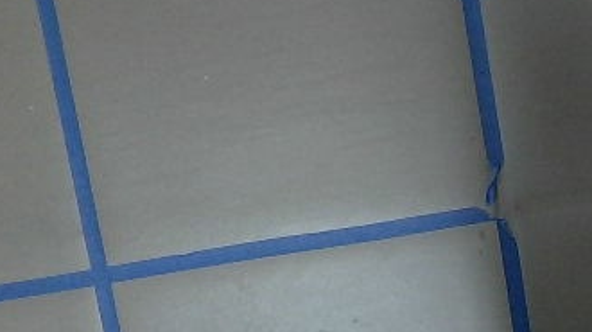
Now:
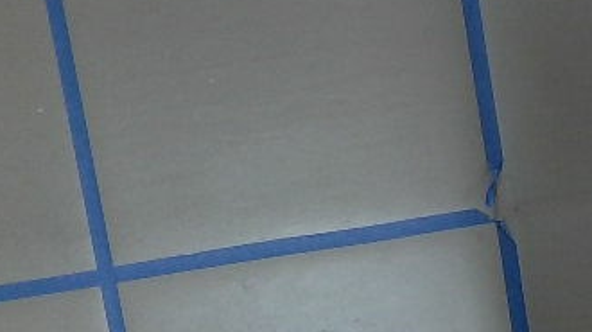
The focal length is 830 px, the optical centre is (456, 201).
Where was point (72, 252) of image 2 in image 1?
[65, 251]
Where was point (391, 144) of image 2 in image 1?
[390, 141]
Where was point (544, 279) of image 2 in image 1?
[545, 278]
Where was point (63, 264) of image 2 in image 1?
[56, 264]
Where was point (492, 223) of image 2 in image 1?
[492, 221]
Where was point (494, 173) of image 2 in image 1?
[494, 170]
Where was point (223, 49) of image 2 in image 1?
[217, 45]
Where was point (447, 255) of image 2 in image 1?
[447, 254]
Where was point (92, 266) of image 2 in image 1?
[86, 266]
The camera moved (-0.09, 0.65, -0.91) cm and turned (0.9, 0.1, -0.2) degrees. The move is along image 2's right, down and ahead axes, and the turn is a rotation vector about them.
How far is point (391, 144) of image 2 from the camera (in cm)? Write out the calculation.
Match in image 1: (390, 141)
Lens distortion: small
With the camera's turn undone = (390, 141) rotated by (-0.9, -0.1, 0.2) degrees = (389, 154)
Disparity in y = 154 - 144 = 10 px
Pixels from centre = 154 - 201 = -47 px
Depth = (focal length · move down - pixels from centre · move ahead) / disparity = (830 · 0.65 - (-47) · (-0.91)) / 10 = (539.5 - 42.77) / 10 = 496.73 / 10 = 49.7 cm
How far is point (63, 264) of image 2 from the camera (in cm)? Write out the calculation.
Match in image 1: (56, 264)
Lens distortion: small
With the camera's turn undone = (56, 264) rotated by (-0.9, -0.1, 0.2) degrees = (53, 276)
Disparity in y = 276 - 264 = 12 px
Pixels from centre = 276 - 201 = 75 px
Depth = (focal length · move down - pixels from centre · move ahead) / disparity = (830 · 0.65 - 75 · (-0.91)) / 12 = (539.5 - (-68.25)) / 12 = 607.75 / 12 = 50.6 cm
